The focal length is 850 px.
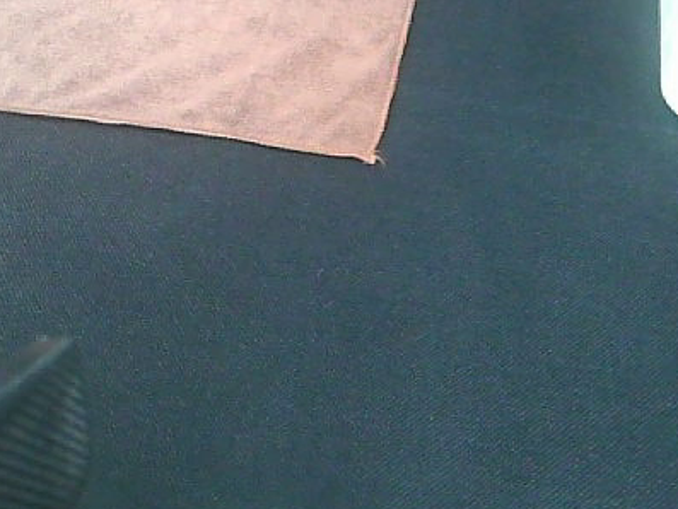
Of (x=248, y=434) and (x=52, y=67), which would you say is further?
(x=52, y=67)

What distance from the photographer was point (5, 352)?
0.40 metres

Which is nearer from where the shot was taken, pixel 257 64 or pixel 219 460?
pixel 219 460

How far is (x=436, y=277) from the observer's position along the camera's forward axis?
0.42 m

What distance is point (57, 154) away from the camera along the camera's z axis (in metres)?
0.47

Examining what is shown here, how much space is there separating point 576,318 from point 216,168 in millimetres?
201

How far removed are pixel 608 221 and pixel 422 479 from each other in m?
0.17

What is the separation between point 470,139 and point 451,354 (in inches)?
5.23

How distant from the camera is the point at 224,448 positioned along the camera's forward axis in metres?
0.37

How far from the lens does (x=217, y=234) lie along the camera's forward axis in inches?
17.11

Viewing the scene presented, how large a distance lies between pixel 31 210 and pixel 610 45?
13.47 inches

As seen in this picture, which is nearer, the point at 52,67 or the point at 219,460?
the point at 219,460

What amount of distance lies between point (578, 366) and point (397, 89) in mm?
193

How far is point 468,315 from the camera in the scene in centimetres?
40.4

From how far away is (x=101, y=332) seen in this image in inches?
15.96

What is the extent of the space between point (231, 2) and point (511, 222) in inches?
9.22

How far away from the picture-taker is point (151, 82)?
495mm

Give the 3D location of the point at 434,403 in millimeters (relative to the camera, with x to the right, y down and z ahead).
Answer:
(42, 65, 379)

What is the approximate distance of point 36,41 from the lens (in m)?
0.52

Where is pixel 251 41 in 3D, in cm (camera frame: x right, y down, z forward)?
(-5.3, -12.9, 51.3)

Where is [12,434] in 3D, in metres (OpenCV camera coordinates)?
(-0.037, 0.020, 0.104)
